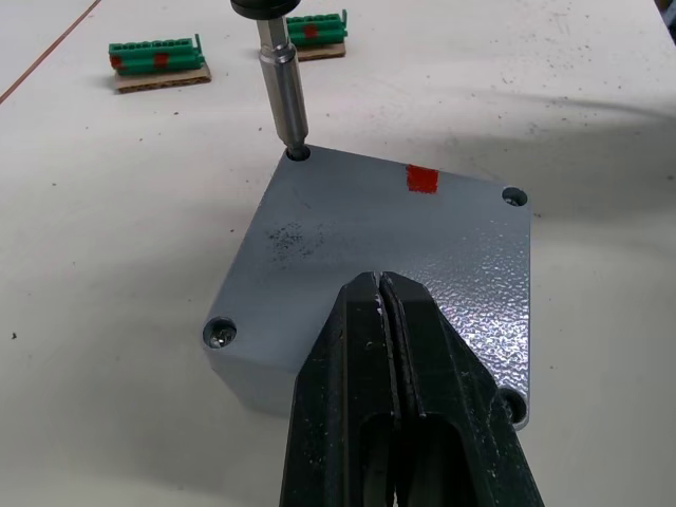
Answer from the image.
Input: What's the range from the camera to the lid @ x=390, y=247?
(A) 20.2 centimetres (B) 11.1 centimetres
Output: (B)
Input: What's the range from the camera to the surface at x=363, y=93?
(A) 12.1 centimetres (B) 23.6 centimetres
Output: (B)
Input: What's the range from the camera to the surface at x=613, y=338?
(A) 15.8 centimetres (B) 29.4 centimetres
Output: (A)
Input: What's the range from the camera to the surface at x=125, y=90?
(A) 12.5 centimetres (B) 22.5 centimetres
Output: (B)
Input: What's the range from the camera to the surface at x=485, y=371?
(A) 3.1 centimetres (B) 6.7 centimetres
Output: (B)
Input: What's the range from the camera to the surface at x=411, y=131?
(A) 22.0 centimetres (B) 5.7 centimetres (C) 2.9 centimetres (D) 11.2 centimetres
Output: (A)
